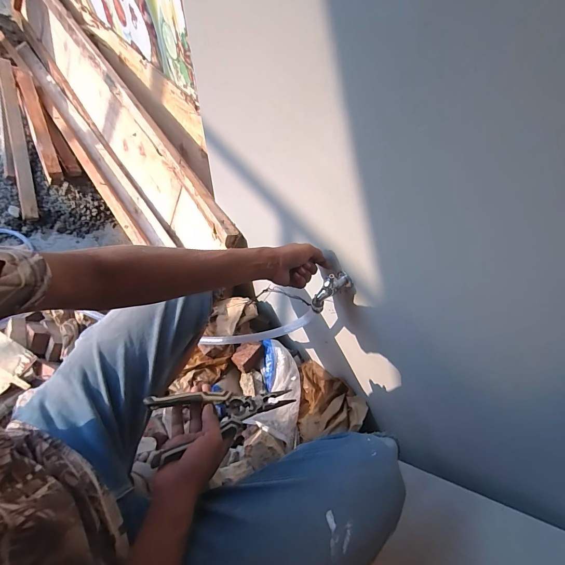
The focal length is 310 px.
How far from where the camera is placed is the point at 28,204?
1.510 metres

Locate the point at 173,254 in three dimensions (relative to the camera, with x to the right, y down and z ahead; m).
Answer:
(-0.146, -0.037, 0.418)

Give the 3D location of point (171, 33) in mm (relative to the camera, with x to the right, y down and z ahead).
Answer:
(-391, -878, 1105)

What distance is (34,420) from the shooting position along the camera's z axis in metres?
0.433

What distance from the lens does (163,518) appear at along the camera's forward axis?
35.3 centimetres

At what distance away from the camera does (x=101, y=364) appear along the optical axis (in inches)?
18.80

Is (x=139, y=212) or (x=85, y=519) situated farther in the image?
(x=139, y=212)

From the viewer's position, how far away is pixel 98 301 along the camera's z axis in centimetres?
37.6

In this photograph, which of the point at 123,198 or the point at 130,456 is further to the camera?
the point at 123,198

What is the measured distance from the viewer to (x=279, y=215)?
2.328ft

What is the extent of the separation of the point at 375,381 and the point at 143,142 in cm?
122.2

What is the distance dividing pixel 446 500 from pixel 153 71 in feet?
5.676

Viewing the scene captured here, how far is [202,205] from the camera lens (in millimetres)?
950

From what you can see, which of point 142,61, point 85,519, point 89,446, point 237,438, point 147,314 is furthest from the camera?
point 142,61

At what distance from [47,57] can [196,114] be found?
1.429 metres

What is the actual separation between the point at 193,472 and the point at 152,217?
1.079 m

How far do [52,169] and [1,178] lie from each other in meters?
0.344

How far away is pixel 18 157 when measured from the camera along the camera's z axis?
1.534 meters

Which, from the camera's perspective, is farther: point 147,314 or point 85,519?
point 147,314

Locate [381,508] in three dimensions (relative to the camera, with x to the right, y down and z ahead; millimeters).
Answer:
(112, 255, 354)

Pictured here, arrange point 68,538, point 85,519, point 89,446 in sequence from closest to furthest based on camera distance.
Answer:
point 68,538
point 85,519
point 89,446

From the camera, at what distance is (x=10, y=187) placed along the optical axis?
59.45 inches

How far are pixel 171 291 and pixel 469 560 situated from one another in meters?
0.574
